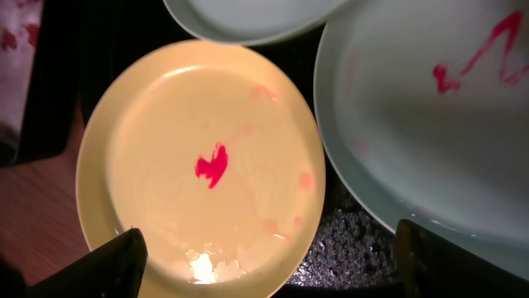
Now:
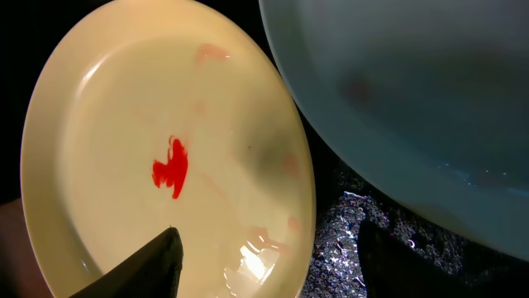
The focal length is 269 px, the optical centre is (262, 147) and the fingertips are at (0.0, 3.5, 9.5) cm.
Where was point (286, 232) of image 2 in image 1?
[291, 227]
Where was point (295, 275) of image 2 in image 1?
[293, 257]
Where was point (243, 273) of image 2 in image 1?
[252, 251]
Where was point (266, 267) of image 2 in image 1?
[271, 249]
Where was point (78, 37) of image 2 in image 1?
[164, 55]
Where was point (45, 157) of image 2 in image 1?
[102, 135]
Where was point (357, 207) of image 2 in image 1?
[341, 219]
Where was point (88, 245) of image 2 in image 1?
[119, 213]
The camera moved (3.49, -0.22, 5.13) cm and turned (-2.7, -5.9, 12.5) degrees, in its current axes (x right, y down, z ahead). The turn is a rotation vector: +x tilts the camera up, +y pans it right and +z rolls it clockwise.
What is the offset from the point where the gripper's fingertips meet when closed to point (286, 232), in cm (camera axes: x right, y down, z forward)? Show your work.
In image 1: (291, 227)
Lens distortion: small
Without the rotation = (291, 227) rotated by (2.7, 5.9, -12.5) degrees = (334, 204)
Parallax in x = 334 − 286 = 48 px
Pixels from centre = 334 − 262 = 72 px
Depth = (focal length × move right − pixels from centre × move ahead) ÷ parallax = (269 × 3.49 − 72 × 5.13) ÷ 48 = (938.81 − 369.36) ÷ 48 = 569.45 ÷ 48 = 11.9 cm
Right of the camera = (x − centre x) × depth ÷ focal length = (286 − 262) × 11.9 ÷ 269 = 1.1 cm
Down from the camera = (y − centre y) × depth ÷ focal length = (232 − 147) × 11.9 ÷ 269 = 3.8 cm
Offset = (right, down, depth) − fingertips = (1.1, 3.8, 11.9) − (0.0, 3.5, 9.5) = (1.1, 0.3, 2.4) cm
Would closing now pinch that exact spot? no
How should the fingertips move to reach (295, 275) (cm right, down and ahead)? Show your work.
In image 1: (293, 257)
Lens distortion: small
Without the rotation = (293, 257) rotated by (2.7, 5.9, -12.5) degrees = (343, 232)
Parallax in x = 343 − 295 = 48 px
Pixels from centre = 343 − 262 = 81 px
Depth = (focal length × move right − pixels from centre × move ahead) ÷ parallax = (269 × 3.49 − 81 × 5.13) ÷ 48 = (938.81 − 415.53) ÷ 48 = 523.28 ÷ 48 = 10.9 cm
Right of the camera = (x − centre x) × depth ÷ focal length = (295 − 262) × 10.9 ÷ 269 = 1.3 cm
Down from the camera = (y − centre y) × depth ÷ focal length = (275 − 147) × 10.9 ÷ 269 = 5.2 cm
Offset = (right, down, depth) − fingertips = (1.3, 5.2, 10.9) − (0.0, 3.5, 9.5) = (1.3, 1.7, 1.4) cm
Would closing now pinch that exact spot? no
